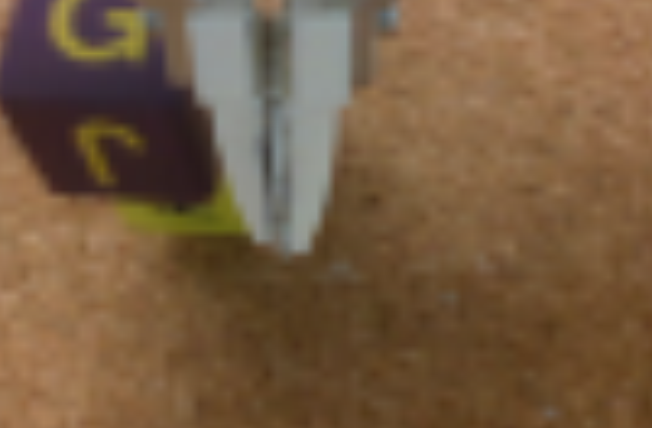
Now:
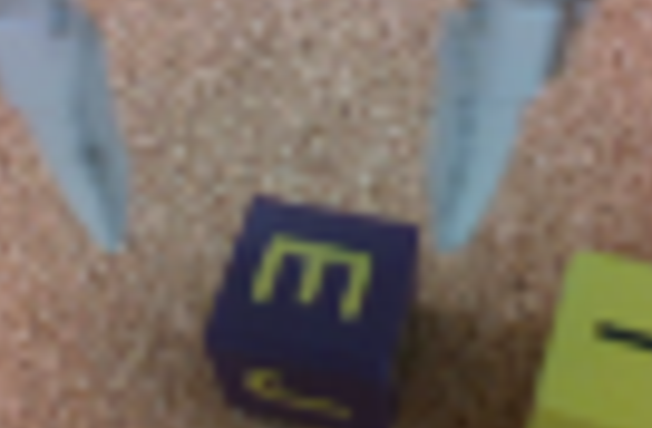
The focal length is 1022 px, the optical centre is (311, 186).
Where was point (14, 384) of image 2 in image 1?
out of view
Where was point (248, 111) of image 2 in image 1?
out of view
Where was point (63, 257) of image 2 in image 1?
out of view
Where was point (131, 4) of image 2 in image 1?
out of view
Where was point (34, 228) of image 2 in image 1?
out of view
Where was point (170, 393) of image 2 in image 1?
out of view
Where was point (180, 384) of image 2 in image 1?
out of view
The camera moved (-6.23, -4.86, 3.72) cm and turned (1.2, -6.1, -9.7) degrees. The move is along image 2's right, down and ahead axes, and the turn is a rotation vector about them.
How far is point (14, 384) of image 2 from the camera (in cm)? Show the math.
In image 1: out of view, so can't triangulate
Depth by eye ~ 22.7 cm
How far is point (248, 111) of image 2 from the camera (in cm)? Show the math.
In image 1: out of view, so can't triangulate
Depth by eye ~ 26.4 cm
